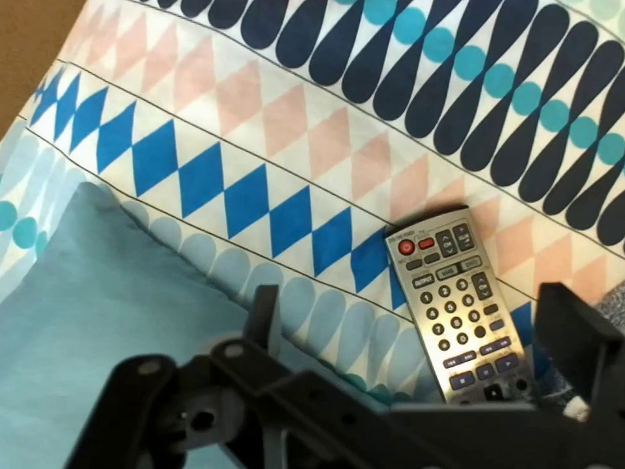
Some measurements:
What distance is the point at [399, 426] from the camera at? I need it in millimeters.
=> Along the camera's viewing axis, the point at [399, 426] is 79mm out.
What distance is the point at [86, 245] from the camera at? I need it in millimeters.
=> Along the camera's viewing axis, the point at [86, 245] is 214mm out.
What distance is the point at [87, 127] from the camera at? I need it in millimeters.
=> Along the camera's viewing axis, the point at [87, 127] is 250mm out.
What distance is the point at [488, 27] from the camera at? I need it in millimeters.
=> Along the camera's viewing axis, the point at [488, 27] is 245mm out.
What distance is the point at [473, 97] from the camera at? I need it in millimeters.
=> Along the camera's viewing axis, the point at [473, 97] is 251mm out.
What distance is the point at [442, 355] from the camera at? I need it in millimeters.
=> Along the camera's viewing axis, the point at [442, 355] is 258mm out.
